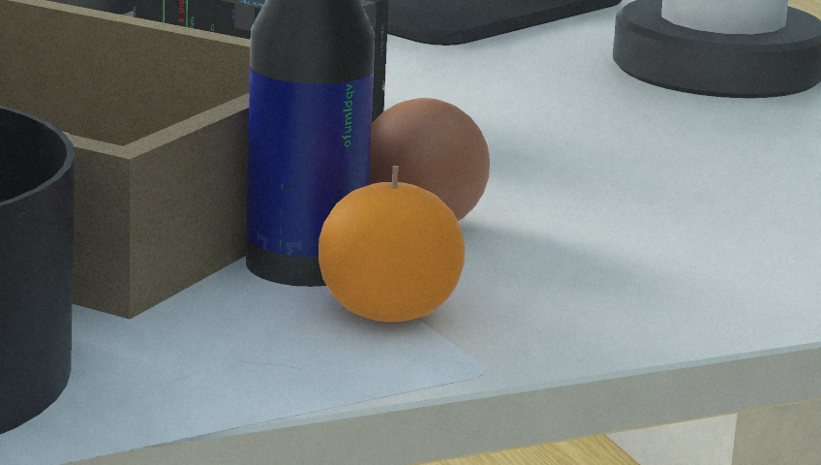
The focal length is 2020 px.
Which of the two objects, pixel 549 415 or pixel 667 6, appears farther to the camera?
pixel 667 6

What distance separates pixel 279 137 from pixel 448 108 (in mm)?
114

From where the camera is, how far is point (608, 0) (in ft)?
4.861

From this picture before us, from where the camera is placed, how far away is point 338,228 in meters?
0.887

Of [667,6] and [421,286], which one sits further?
[667,6]

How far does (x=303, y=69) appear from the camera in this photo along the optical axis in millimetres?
908

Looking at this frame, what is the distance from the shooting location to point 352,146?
3.051 feet

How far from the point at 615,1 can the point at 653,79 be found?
0.210 metres

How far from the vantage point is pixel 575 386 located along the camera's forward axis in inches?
33.93

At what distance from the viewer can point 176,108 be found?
1.087 m

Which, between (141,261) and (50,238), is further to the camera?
(141,261)

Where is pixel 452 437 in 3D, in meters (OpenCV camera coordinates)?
(0.018, 0.086, 0.844)

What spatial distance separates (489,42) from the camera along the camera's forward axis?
137.8cm

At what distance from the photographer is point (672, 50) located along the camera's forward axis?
50.25 inches

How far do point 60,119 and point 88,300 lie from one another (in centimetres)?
24.5

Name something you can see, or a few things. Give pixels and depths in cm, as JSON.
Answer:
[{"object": "ball", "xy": [432, 151], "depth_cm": 98.5}]

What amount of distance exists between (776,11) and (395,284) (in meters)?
0.511

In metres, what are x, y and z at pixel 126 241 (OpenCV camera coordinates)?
(-0.125, 0.004, 0.886)
